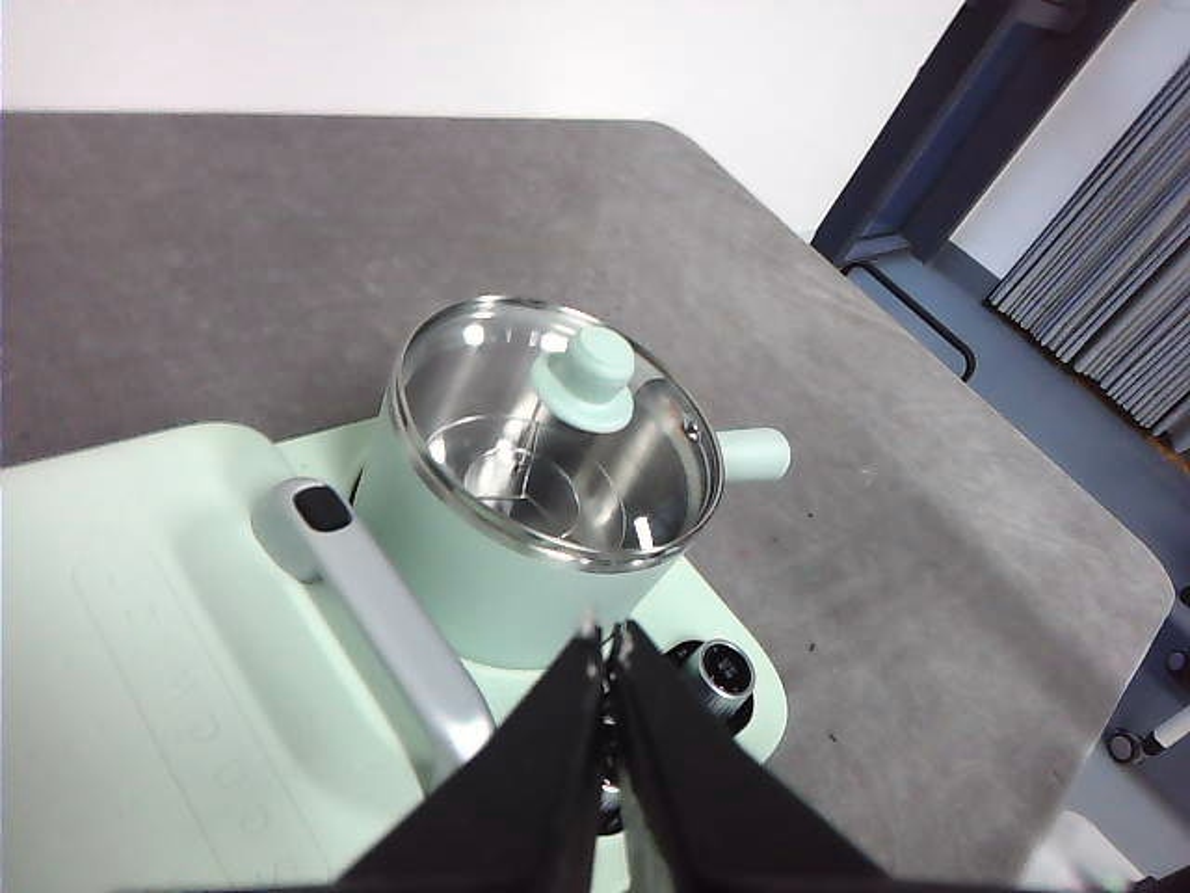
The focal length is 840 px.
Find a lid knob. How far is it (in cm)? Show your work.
Pixel: (581, 382)
Edge pixels: (582, 330), (582, 428)
Size in pixels = 428 - 330 = 98 px
Real size ~ 4.2 cm
Depth = focal length * real size / size in pixels = 840 * 4.2 / 98 = 36.0 cm
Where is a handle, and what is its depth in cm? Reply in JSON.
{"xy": [757, 454], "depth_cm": 47.5}
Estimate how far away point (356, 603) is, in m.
0.299
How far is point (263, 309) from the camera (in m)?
0.560
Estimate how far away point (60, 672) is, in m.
0.278
